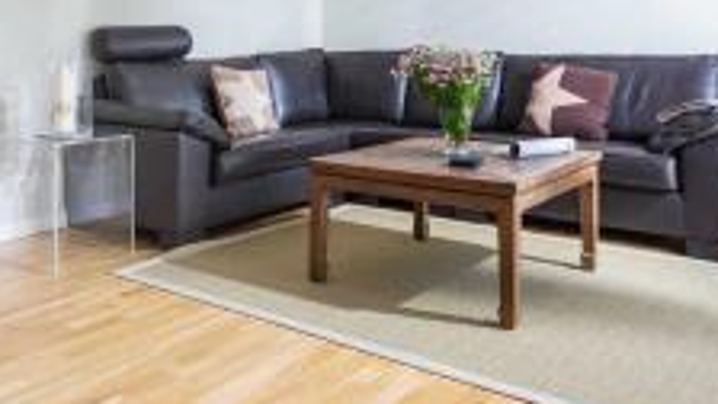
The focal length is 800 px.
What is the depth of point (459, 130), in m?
3.158
